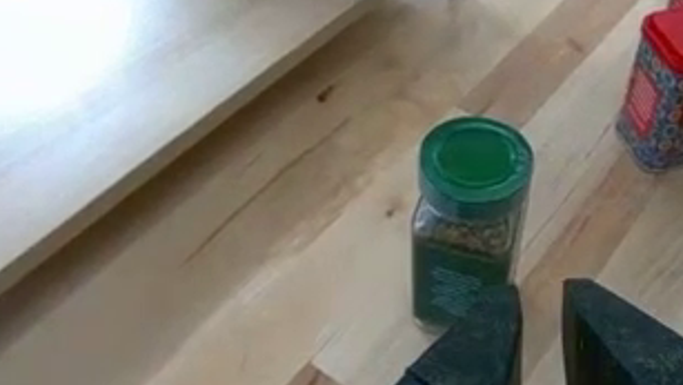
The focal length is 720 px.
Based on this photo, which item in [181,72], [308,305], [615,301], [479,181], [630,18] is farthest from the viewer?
[630,18]

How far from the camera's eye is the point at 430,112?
0.442 meters

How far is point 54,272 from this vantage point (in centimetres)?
39.2

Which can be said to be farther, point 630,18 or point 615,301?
point 630,18

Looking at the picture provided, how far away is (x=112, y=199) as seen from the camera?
369 mm

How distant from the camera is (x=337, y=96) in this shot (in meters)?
0.459

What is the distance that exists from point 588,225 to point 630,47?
162 mm

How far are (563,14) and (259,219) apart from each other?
0.262 metres

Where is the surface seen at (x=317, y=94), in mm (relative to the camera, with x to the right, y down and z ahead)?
(-14, -61, 462)

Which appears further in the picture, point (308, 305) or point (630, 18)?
point (630, 18)

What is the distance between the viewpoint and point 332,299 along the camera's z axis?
36.4cm

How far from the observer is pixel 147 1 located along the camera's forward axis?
45.9cm

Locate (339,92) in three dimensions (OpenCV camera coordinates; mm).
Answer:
(0, -63, 460)

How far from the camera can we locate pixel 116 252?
0.396 metres

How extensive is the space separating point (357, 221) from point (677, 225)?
0.175 m

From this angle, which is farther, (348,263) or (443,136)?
(348,263)

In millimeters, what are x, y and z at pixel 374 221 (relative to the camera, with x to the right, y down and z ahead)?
(19, 16, 393)

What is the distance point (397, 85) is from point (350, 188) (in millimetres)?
89

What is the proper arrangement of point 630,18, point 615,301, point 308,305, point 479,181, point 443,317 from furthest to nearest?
point 630,18 → point 308,305 → point 443,317 → point 479,181 → point 615,301

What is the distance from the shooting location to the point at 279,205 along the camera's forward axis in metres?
0.406

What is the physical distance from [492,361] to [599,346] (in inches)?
0.54

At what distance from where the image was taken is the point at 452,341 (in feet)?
0.270

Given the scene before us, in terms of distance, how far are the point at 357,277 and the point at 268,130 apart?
120 mm
